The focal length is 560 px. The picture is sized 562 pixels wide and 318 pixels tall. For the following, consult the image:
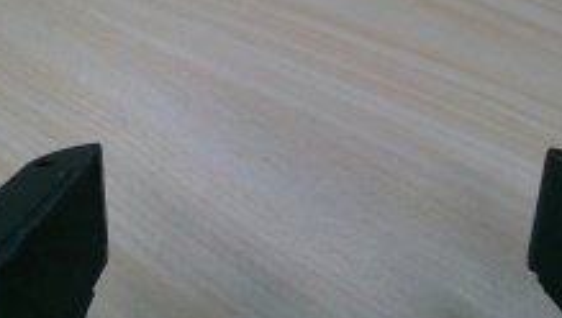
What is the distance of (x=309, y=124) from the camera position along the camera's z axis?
0.475ft

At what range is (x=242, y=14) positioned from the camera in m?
0.17

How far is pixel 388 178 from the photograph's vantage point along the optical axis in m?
0.14

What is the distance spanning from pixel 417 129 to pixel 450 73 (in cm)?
2.2

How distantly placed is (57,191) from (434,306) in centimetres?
8.0

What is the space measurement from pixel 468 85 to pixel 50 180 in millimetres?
112

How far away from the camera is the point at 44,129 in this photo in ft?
0.48

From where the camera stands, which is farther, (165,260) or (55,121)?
(55,121)

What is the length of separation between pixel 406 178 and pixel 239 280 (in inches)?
1.84

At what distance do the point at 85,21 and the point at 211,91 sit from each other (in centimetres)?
5.0

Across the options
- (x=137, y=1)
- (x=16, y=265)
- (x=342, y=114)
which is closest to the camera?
(x=16, y=265)

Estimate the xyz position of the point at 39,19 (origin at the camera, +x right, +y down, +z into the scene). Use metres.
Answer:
(-0.075, -0.044, 0.169)

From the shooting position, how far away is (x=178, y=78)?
154 millimetres

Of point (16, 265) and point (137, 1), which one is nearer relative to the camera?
point (16, 265)

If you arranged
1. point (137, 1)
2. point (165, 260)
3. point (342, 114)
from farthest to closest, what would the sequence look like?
point (137, 1)
point (342, 114)
point (165, 260)

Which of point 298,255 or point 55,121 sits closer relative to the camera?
point 298,255

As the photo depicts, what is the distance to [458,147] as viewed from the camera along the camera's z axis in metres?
0.14

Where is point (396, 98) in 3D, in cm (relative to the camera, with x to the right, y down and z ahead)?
(3.1, -1.6, 14.9)

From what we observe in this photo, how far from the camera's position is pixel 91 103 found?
150mm

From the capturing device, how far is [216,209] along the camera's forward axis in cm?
13.2

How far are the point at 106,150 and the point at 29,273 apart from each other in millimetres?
75

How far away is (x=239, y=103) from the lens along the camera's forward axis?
14.9 cm

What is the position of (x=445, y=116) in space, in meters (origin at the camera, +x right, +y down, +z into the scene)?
(0.042, -0.011, 0.145)
